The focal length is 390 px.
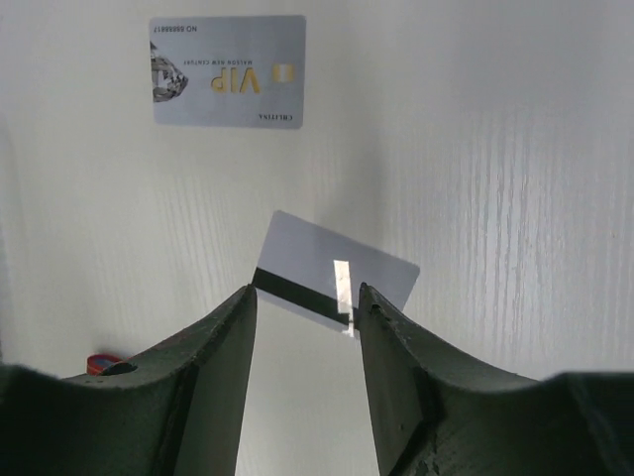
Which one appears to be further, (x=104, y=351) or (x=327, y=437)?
(x=104, y=351)

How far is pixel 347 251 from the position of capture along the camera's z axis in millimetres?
211

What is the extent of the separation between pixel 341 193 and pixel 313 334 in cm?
8.4

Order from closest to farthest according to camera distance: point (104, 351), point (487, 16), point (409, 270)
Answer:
point (487, 16) < point (409, 270) < point (104, 351)

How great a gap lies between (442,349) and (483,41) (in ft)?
0.493

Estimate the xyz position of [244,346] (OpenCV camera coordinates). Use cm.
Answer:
(-2.2, 3.2, 11.7)

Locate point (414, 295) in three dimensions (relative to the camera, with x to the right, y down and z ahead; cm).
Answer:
(5.3, 2.9, 20.9)

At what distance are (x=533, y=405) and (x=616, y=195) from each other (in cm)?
18.4

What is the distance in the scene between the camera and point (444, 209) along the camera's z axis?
195 millimetres

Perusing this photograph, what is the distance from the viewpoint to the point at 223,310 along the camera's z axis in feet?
0.372

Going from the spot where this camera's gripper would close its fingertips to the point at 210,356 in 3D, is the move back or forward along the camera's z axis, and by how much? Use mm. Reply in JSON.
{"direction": "back", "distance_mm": 68}

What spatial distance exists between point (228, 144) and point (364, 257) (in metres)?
0.096

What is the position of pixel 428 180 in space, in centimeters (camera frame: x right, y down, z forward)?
(5.5, -3.0, 19.3)

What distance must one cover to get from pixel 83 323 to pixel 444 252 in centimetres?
24.0

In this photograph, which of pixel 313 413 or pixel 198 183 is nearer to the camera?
pixel 198 183

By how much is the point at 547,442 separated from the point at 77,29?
10.65 inches

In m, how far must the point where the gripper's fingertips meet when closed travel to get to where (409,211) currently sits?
0.080

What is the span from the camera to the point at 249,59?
19.7cm

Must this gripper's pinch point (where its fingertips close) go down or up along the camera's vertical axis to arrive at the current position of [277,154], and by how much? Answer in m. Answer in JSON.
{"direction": "up", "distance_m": 0.066}

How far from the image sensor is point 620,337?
192 millimetres

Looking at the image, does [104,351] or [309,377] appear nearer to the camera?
[309,377]

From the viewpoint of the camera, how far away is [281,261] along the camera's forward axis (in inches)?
8.68

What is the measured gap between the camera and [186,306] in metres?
0.242

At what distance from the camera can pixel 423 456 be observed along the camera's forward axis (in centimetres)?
6.7

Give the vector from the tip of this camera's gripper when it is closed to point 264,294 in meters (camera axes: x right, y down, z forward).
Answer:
(-0.027, 0.011, 0.079)

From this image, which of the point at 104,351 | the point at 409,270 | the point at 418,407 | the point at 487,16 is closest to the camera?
the point at 418,407

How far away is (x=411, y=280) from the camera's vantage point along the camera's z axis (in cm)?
20.7
